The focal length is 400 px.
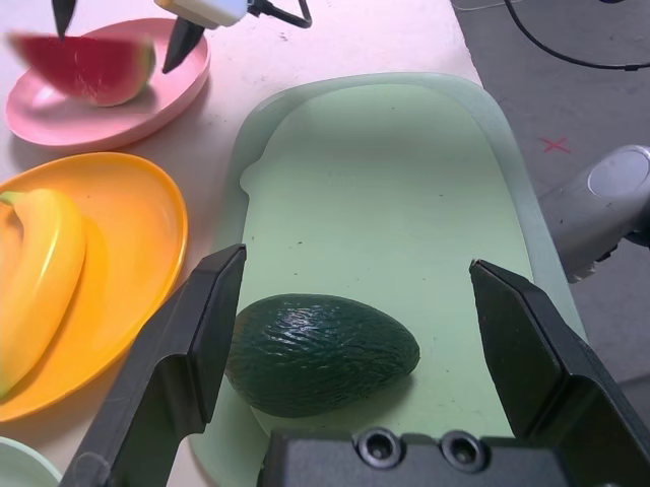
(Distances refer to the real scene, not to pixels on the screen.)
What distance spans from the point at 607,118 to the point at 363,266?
1455 mm

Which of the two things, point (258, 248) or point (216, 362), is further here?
point (258, 248)

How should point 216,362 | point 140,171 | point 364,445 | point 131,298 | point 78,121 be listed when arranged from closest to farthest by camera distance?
point 364,445
point 216,362
point 131,298
point 140,171
point 78,121

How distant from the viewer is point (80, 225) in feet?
0.969

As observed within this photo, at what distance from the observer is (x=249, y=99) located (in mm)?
381

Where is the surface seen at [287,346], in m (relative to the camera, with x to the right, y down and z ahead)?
(-0.016, 0.043, 0.172)

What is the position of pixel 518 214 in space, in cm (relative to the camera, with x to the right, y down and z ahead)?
(12.7, -2.0, 26.1)

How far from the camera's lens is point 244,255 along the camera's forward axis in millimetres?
122

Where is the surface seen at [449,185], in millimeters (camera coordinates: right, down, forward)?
(88, -43, 283)

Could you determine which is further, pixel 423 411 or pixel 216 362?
pixel 423 411

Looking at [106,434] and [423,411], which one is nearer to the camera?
[106,434]

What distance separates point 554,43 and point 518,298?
6.176 ft

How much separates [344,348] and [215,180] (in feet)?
0.669

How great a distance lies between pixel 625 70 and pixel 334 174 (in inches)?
63.58

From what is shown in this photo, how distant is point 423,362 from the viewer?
0.218 meters

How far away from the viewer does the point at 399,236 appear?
0.266 metres

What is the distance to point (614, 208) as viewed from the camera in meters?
0.413

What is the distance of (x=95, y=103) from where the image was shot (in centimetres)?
38.8

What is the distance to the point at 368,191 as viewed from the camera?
29.3 centimetres

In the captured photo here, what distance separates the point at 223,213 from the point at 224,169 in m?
0.047

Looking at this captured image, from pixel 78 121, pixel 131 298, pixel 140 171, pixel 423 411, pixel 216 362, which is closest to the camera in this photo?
pixel 216 362

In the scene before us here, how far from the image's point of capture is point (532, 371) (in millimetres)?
88
